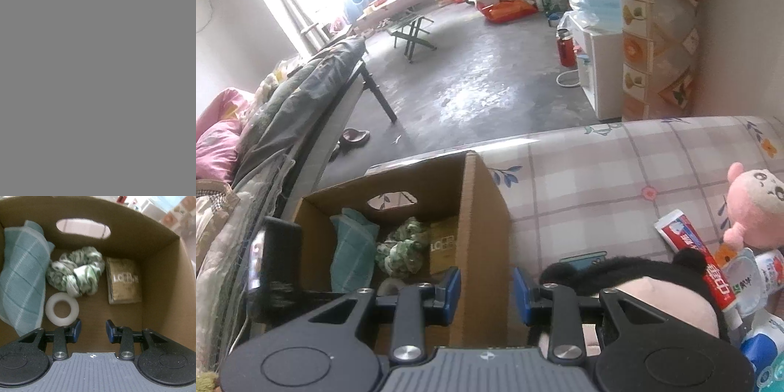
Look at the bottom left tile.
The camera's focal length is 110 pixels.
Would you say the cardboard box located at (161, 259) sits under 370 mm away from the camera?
Yes
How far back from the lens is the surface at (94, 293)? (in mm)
158 mm
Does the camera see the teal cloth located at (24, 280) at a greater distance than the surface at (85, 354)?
Yes
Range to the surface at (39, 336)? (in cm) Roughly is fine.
8 cm
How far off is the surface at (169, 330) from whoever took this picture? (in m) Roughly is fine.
0.13 m
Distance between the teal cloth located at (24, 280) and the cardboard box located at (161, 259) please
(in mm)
200 mm
